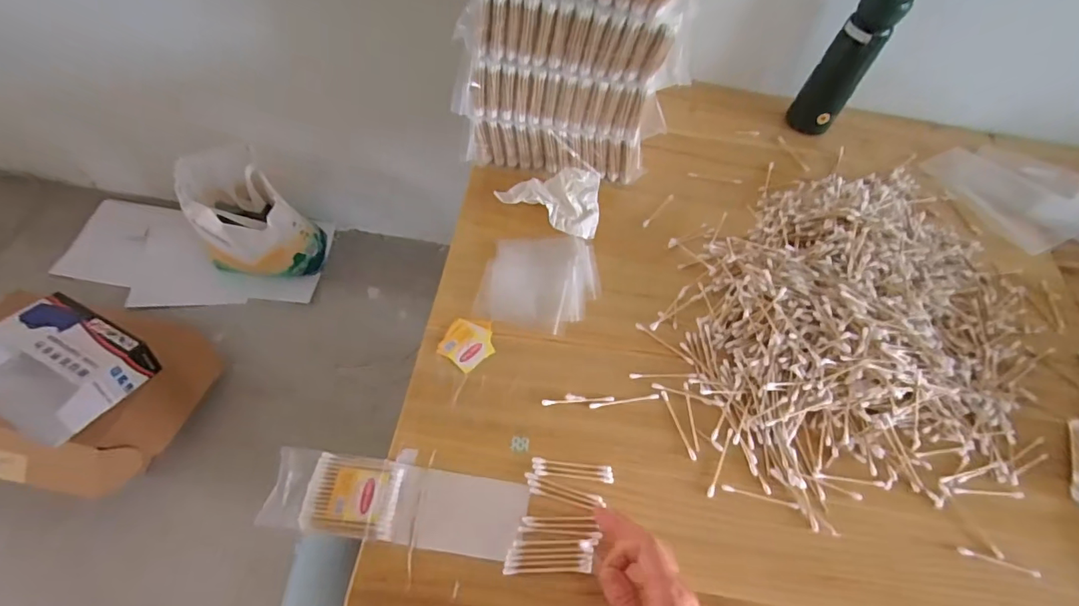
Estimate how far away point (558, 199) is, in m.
0.644
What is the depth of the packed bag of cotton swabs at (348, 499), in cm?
46.5
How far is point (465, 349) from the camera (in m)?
0.557
